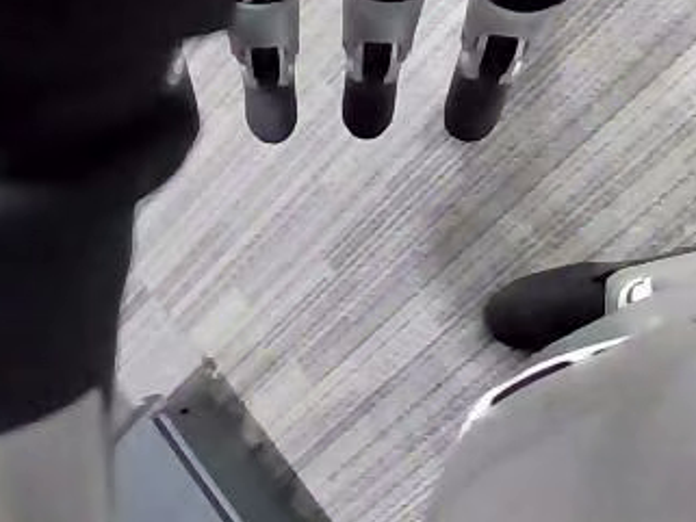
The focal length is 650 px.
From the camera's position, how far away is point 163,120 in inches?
2.29

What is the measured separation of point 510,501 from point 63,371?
3.39 inches

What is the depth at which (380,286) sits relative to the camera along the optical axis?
2.115ft

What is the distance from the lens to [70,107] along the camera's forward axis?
0.050 meters

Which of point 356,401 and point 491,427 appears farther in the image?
point 356,401

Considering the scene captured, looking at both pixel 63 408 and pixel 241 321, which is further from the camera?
pixel 241 321

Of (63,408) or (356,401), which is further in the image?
(356,401)

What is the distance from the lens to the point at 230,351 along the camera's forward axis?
68.7 cm

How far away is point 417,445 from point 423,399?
4.4 centimetres

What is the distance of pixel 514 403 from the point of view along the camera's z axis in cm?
14.3

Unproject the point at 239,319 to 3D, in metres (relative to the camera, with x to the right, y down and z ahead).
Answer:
(-0.115, 0.062, 0.684)

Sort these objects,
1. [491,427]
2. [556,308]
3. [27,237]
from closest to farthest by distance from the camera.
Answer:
1. [27,237]
2. [491,427]
3. [556,308]

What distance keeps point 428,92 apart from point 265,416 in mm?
361

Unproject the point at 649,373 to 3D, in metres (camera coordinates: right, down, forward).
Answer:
(0.055, 0.021, 0.129)

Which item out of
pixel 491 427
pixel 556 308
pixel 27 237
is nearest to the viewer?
pixel 27 237

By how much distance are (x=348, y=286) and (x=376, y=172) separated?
11.5 cm

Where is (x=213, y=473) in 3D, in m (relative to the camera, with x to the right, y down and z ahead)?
(-0.118, 0.187, 0.566)

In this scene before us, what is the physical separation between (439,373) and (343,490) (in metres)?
0.153

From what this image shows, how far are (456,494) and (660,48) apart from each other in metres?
0.553

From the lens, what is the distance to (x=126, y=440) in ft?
1.834

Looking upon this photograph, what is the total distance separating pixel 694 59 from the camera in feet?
1.890

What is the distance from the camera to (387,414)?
644 millimetres

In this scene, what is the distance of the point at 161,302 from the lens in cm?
70.9
